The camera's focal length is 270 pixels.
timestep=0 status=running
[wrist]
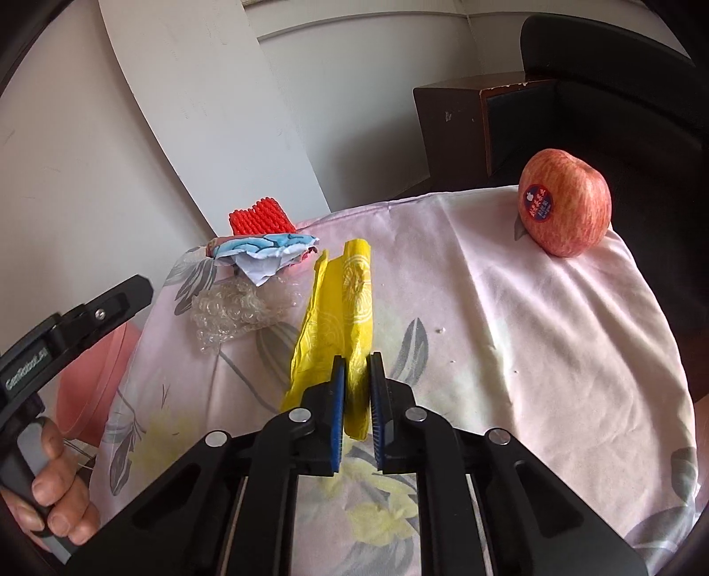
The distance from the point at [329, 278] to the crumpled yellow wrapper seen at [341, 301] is 0.018 m.
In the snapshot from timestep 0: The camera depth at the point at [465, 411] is 0.130 m.
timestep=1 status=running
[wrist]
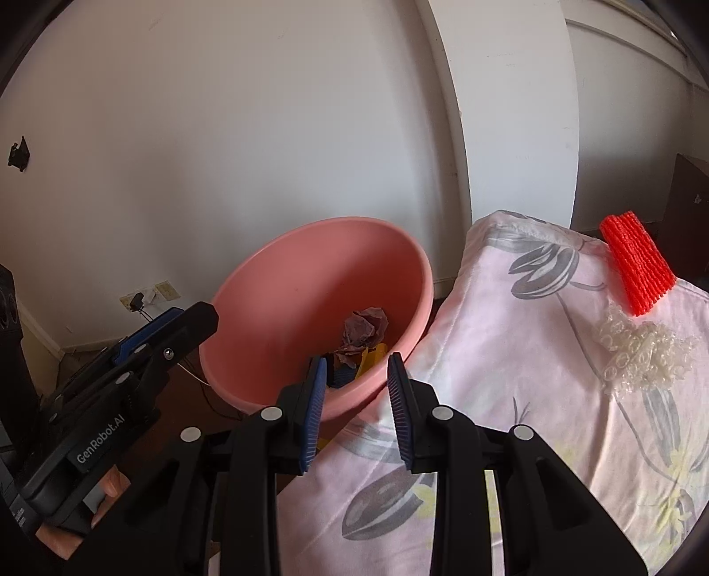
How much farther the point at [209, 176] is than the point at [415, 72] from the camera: 0.171 m.
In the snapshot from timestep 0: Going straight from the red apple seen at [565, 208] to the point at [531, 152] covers 0.605 m.
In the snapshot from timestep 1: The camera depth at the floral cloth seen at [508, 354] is 0.174 m.
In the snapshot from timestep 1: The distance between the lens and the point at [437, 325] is 0.201 m.
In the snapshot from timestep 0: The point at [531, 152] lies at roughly 0.541 m from the camera.
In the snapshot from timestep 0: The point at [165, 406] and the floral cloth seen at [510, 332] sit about 0.278 m from each other.
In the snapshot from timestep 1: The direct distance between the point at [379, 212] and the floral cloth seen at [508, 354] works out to 0.535 m.
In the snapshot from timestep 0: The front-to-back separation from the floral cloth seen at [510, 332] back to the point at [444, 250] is 0.050 m.
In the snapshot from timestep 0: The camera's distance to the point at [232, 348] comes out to 0.207 m.
